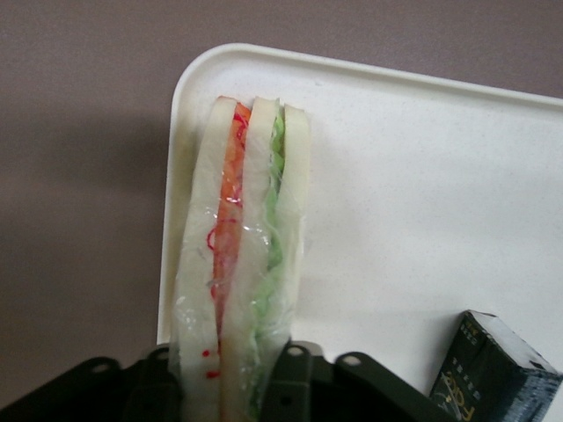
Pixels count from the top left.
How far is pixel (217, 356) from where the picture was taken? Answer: Approx. 0.106 m.
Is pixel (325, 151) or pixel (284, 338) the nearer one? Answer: Pixel (284, 338).
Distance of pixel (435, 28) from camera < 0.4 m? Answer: Yes.
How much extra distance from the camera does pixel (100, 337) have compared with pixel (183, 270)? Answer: Approx. 0.106 m.
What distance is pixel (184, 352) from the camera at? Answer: Approx. 0.106 m.
